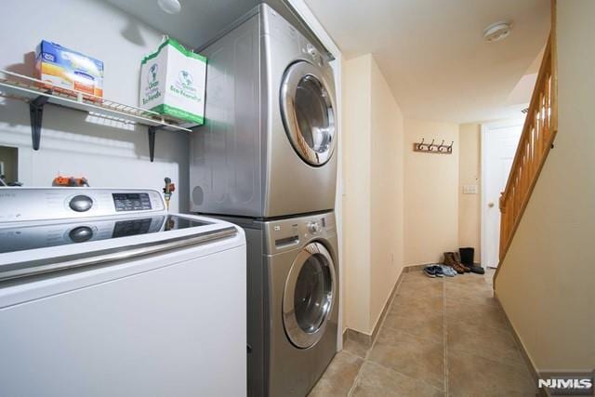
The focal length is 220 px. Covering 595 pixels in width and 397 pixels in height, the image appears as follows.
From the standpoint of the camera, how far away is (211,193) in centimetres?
118

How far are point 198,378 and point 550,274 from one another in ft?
5.89

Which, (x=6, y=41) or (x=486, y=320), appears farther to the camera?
(x=486, y=320)

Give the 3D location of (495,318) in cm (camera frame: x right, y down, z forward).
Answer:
(183, 111, 203)

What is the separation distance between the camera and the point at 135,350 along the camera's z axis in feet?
1.62

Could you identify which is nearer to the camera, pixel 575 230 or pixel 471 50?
pixel 575 230

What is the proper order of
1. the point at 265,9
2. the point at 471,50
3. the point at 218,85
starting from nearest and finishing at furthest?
1. the point at 265,9
2. the point at 218,85
3. the point at 471,50

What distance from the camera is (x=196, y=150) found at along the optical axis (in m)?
1.27

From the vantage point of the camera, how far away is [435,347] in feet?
5.37

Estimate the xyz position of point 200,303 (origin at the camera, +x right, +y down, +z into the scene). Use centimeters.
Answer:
(-28, 30, 62)

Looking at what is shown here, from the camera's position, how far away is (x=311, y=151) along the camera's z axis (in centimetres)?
118

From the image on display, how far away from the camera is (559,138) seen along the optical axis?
115 cm

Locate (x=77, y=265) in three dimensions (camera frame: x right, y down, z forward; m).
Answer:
(-0.43, 0.13, 0.43)

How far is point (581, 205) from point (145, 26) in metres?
2.32

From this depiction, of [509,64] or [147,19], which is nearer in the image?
[147,19]

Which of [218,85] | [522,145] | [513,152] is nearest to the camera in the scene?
[218,85]

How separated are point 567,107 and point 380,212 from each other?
4.08 feet

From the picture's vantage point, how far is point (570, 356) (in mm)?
1033

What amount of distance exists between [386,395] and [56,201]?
182 centimetres

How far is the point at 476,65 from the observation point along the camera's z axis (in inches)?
73.2

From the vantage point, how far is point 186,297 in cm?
59

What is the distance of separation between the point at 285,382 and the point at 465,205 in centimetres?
389

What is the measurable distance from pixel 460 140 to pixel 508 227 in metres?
1.80
